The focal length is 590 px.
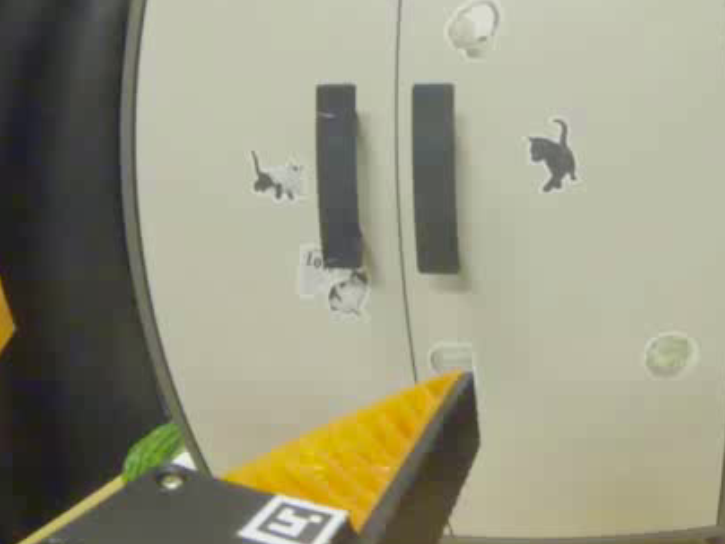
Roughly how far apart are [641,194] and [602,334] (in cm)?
12.9

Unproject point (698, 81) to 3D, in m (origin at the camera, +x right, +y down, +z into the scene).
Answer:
(0.234, -0.151, 0.334)

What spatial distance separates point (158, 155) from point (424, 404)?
0.43 metres

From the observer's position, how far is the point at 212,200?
1.618 feet

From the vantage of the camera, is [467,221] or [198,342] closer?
[467,221]

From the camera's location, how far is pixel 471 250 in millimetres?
430

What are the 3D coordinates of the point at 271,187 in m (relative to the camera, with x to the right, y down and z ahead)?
(-0.076, -0.072, 0.470)

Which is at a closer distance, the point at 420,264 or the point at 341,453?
the point at 341,453

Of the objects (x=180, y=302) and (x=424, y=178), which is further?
(x=180, y=302)

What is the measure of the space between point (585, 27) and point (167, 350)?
1.667ft

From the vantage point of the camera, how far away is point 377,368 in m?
0.49

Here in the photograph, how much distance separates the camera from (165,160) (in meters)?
0.50

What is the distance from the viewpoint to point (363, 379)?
19.78 inches

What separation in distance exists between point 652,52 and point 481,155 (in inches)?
6.00

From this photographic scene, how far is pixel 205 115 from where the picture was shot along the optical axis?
47.5cm

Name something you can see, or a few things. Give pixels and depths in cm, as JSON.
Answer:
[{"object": "beige double-door shoe cabinet", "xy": [472, 69], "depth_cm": 39.0}]

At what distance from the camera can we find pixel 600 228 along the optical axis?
0.39 metres

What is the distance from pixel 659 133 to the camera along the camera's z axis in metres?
0.35
